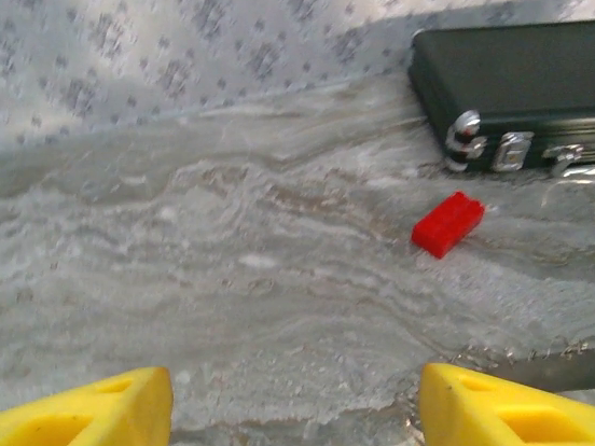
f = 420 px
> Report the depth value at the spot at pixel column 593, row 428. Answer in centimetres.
6.4
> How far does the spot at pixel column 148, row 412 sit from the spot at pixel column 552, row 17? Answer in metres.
0.764
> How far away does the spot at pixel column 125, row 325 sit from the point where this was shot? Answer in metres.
0.329
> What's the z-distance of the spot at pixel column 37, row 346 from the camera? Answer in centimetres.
32.0
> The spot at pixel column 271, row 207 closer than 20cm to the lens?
No
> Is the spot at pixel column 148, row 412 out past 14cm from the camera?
No
